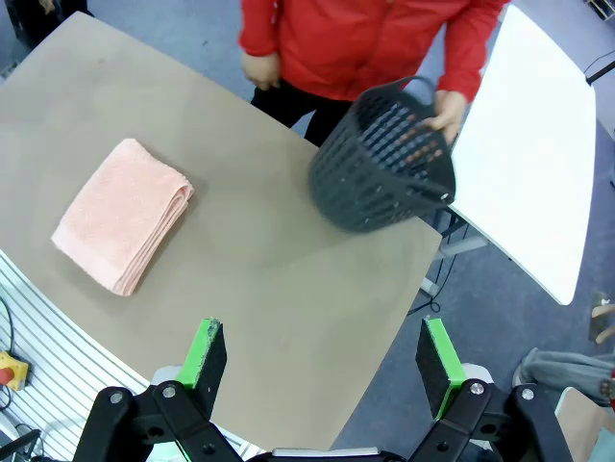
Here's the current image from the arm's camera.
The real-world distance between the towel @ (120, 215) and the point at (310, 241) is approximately 38.2 centimetres.
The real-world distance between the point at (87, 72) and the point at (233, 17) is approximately 148.5 centimetres.
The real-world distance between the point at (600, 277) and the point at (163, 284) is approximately 307.3 centimetres.
